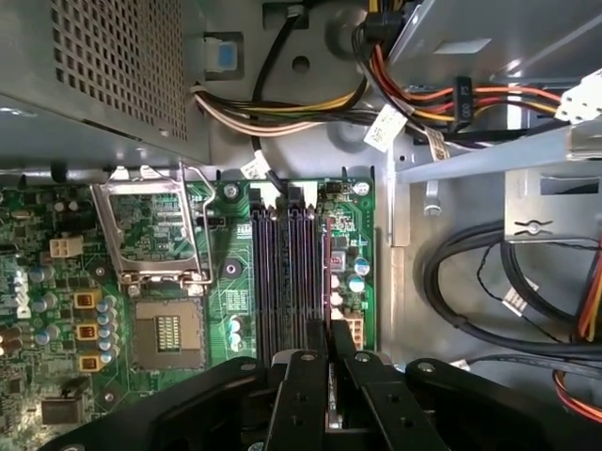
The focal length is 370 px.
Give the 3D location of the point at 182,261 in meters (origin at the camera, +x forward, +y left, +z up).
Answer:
(0.201, 0.065, -0.017)

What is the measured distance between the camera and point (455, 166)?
121mm

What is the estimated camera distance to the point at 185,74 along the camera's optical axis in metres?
0.174

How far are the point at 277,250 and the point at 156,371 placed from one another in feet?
0.335

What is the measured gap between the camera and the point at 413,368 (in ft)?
0.359

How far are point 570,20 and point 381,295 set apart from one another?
0.153 m

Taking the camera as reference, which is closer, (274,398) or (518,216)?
(274,398)

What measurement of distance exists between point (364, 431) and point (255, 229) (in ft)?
0.438

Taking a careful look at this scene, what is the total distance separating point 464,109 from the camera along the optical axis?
17.5 centimetres

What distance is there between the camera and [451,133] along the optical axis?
0.597 ft

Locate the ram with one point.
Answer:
(329,389)

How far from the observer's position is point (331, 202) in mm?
206

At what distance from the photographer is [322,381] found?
100 mm

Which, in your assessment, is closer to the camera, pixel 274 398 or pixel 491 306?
pixel 274 398

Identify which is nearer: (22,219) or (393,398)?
(393,398)

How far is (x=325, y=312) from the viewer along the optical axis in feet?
0.653

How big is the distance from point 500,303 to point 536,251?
0.038 meters

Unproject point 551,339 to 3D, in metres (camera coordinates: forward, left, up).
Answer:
(0.219, -0.149, -0.065)
